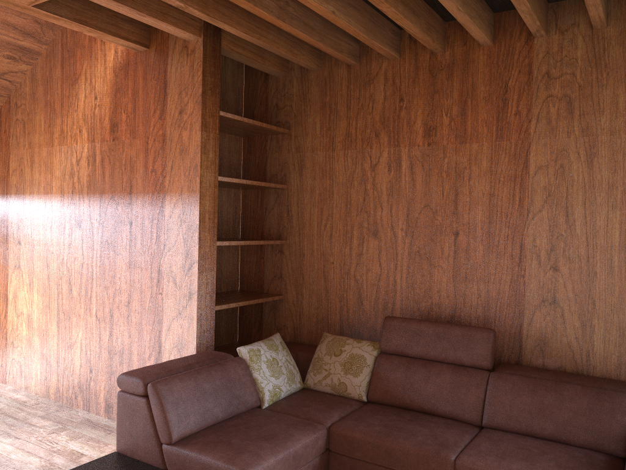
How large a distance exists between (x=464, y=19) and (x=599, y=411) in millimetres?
1934

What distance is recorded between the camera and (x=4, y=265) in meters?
4.10

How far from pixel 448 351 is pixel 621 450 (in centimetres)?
88

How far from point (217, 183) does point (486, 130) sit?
155cm

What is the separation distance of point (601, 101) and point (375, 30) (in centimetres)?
123

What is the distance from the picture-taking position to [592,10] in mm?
2489

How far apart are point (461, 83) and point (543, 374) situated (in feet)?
5.37

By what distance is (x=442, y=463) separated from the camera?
2332mm

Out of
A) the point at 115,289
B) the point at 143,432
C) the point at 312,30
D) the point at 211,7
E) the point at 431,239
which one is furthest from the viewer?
the point at 115,289

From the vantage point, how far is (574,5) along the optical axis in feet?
9.10

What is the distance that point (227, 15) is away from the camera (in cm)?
280

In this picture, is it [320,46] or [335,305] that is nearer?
[320,46]

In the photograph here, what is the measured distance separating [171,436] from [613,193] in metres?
2.38

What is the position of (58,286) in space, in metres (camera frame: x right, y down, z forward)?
(-1.82, 0.33, 3.74)

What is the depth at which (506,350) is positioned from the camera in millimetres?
2964

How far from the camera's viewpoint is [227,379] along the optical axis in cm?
272

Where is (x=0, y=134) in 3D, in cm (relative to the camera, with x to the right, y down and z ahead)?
(-244, -79, 412)

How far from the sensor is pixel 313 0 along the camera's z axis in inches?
97.5

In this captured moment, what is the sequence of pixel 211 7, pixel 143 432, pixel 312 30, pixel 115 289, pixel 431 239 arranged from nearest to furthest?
pixel 143 432, pixel 211 7, pixel 312 30, pixel 431 239, pixel 115 289

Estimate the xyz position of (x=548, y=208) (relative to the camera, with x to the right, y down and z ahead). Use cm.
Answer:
(119, -15, 285)

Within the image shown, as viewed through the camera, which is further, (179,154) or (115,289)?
(115,289)

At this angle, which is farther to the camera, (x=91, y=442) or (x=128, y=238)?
(x=128, y=238)

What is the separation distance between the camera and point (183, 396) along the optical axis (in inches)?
97.4
